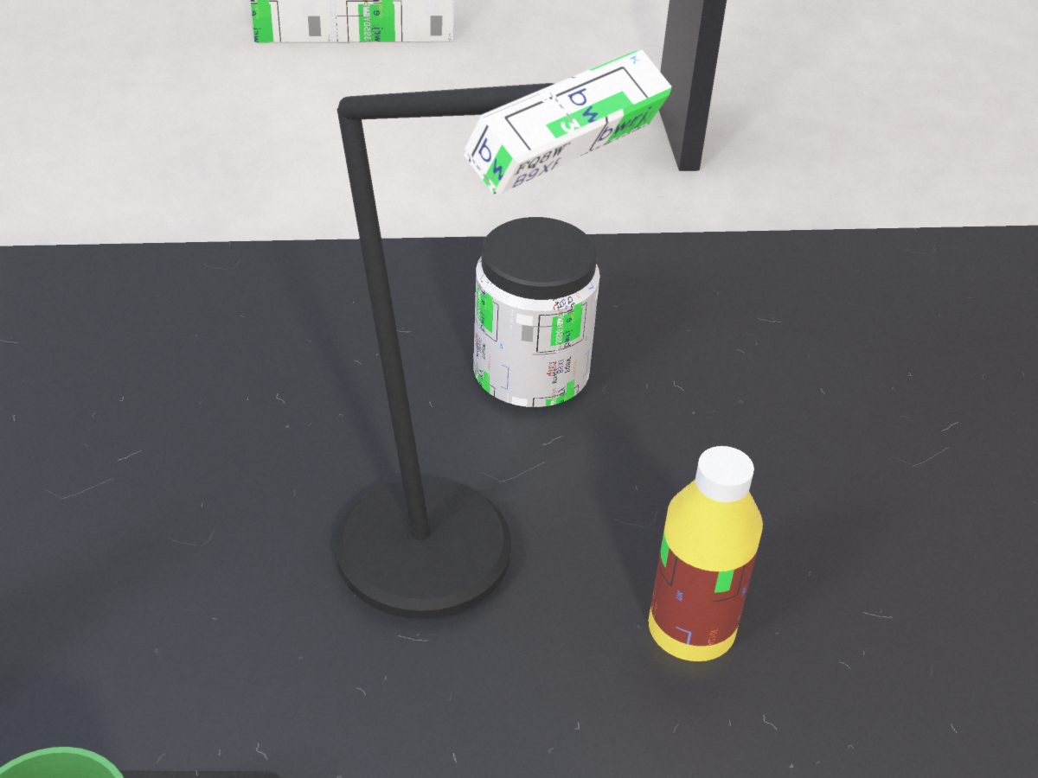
distance from point (440, 531) to the bottle at (707, 558) (cm)?
Answer: 18.7
how far away is the bottle at (707, 558) from the camera in this shot
Give it in cm.
Answer: 73.9
Which is closer to where the photo was taken from, the jar at (535, 311) or point (435, 101)?
Answer: point (435, 101)
What is the depth value of point (409, 615) (cm)?
Answer: 80.8
Please determine whether point (727, 450) is closer to the camera than point (201, 527). True or false?
Answer: True
